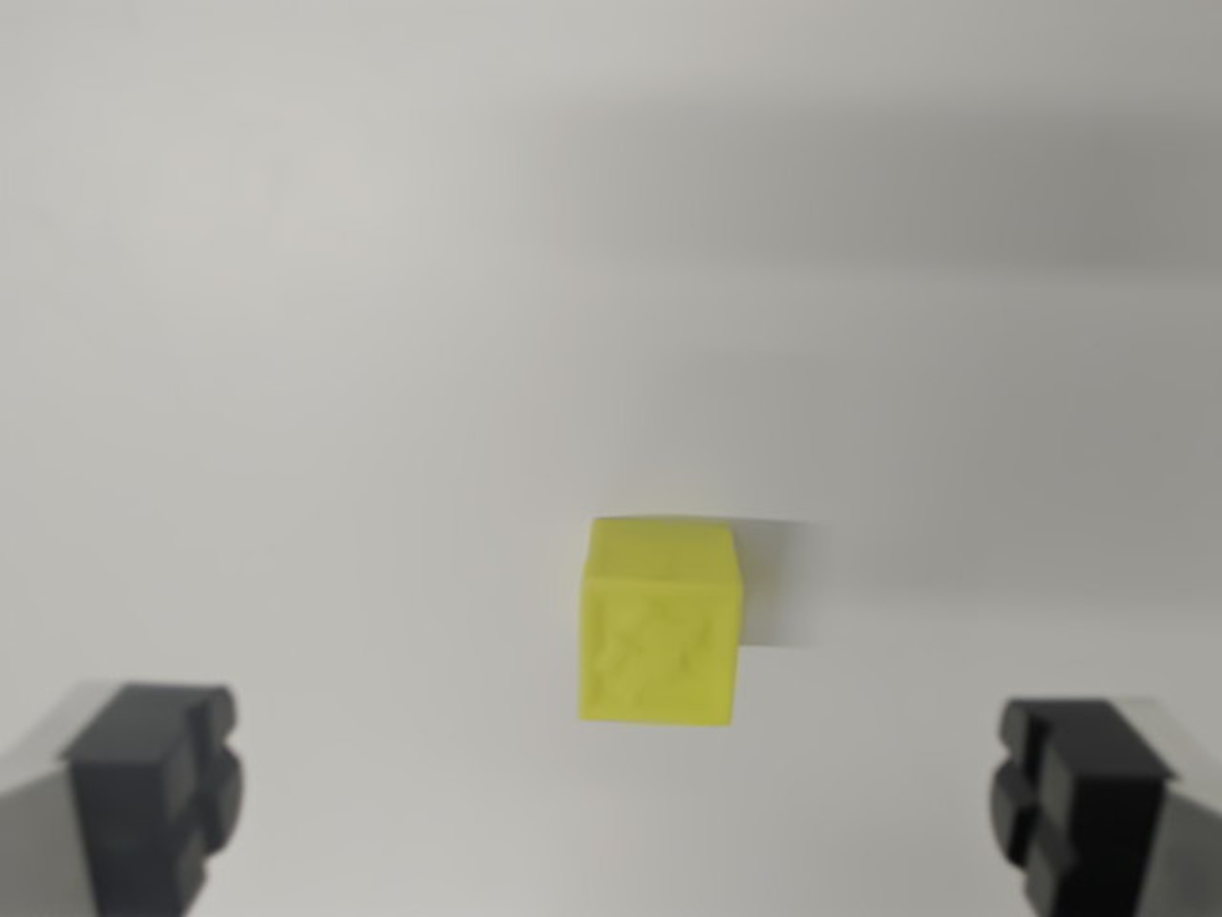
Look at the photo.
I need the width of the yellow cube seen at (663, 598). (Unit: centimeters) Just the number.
5.3
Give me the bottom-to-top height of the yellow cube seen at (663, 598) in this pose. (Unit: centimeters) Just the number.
5.6
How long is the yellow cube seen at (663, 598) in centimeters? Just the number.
7.6
